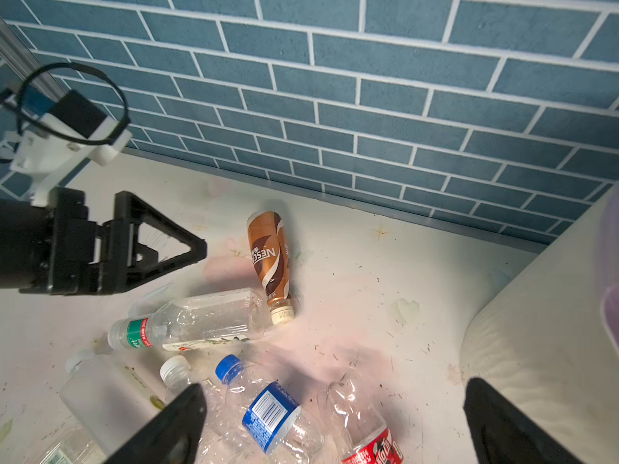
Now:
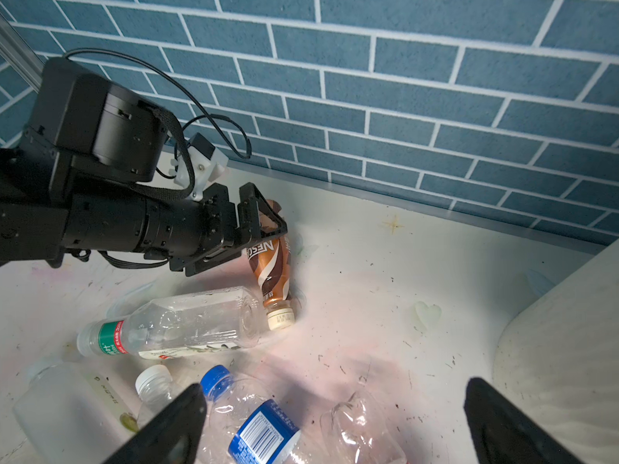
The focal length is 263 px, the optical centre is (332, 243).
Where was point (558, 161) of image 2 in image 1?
[515, 179]
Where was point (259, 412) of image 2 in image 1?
[267, 391]
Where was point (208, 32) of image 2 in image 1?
[216, 67]
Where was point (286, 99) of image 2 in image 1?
[284, 123]
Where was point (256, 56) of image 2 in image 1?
[259, 88]
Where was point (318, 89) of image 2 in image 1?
[312, 116]
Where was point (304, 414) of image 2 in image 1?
[303, 394]
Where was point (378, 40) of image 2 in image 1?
[363, 81]
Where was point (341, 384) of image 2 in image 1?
[334, 368]
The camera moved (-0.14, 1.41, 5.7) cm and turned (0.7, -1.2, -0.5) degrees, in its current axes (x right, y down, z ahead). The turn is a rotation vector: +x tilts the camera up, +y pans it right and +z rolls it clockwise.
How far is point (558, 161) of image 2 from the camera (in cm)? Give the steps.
Same point in image 1: (515, 179)
Lens distortion: small
With the camera's turn undone = (515, 179) rotated by (-0.7, 1.2, 0.5) degrees = (523, 183)
Parallax in x = 523 - 558 = -35 px
Pixels from centre = 523 - 332 = 191 px
Depth = (focal length * move right - pixels from centre * move ahead) / parallax = (263 * (-0.14) - 191 * 5.7) / (-35) = (-36.82 - 1088.7) / (-35) = -1125.52 / (-35) = 32.2 cm
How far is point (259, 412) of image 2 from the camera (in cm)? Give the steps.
Same point in image 1: (267, 391)
Lens distortion: small, but non-square pixels can throw off triangulation
Depth: about 25.6 cm
